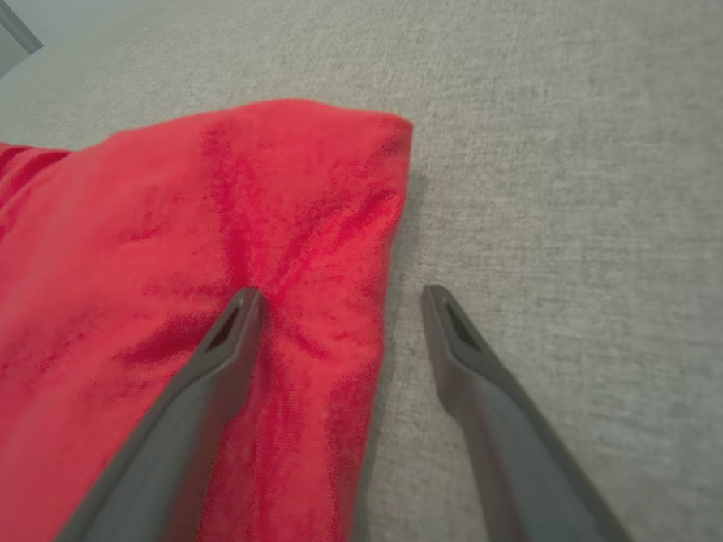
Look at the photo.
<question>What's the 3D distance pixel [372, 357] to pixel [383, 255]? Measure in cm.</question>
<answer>2.5</answer>
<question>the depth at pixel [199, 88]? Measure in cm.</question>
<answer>19.4</answer>
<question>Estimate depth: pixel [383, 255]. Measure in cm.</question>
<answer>10.0</answer>
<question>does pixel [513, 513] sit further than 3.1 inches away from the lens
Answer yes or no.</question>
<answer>no</answer>
